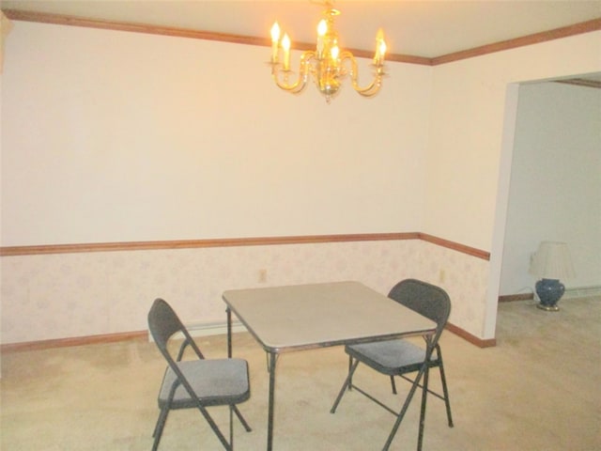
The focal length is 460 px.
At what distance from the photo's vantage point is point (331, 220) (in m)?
3.97

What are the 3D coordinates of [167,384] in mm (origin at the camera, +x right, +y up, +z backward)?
(-581, -696, -2018)

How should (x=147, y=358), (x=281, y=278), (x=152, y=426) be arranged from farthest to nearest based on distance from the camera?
1. (x=281, y=278)
2. (x=147, y=358)
3. (x=152, y=426)

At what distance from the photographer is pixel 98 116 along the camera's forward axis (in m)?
3.24

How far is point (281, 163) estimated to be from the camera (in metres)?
3.73

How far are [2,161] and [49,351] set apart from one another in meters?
1.35

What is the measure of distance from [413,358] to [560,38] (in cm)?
224

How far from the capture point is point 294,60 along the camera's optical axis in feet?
11.9

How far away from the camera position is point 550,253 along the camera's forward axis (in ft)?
14.5

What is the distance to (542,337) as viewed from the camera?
3.86 m

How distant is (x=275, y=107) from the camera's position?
3.65 meters

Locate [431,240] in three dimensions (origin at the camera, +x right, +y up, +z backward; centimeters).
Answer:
(118, -13, -416)

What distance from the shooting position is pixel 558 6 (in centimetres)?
252

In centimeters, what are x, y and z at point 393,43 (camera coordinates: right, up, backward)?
(72, 139, -353)

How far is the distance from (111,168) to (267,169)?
1.16 metres

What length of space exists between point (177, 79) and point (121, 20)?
0.51 metres

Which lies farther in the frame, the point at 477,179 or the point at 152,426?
the point at 477,179

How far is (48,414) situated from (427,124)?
360 centimetres

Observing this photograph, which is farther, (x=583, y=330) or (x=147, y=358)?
(x=583, y=330)

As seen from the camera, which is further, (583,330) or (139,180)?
(583,330)

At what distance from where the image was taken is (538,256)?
452 cm

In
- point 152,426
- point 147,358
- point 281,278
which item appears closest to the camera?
point 152,426

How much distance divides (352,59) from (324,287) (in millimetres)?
1273
